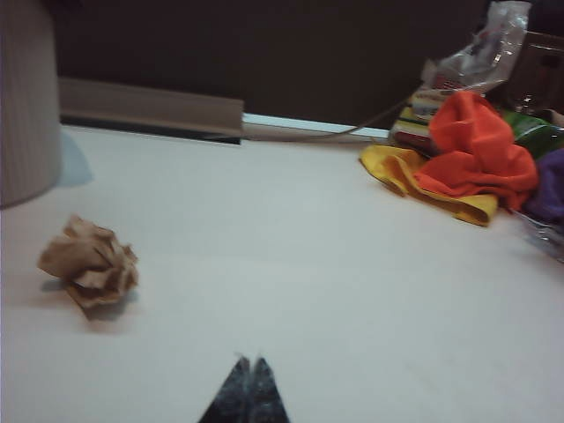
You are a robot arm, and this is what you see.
Q: How far into the scene is the surface at [382, 96], counting from the camera, in cm?
A: about 80.1 centimetres
Q: How far back from the lens is the surface at [283, 241], in cm?
A: about 43.8 centimetres
Q: Which lies at the greater depth: the surface at [18, 29] or the surface at [116, 93]?
A: the surface at [116, 93]
Q: Work out how much farther the surface at [414, 368] lies from the camera than the surface at [194, 407] does. Give it in cm.
A: about 5.0 centimetres
Q: How much distance separates the camera from the surface at [178, 288], in cm?
A: about 35.1 centimetres
Q: Estimate the distance that separates the surface at [194, 407] and the surface at [178, 288]. Give it in cm.
A: about 11.8 centimetres
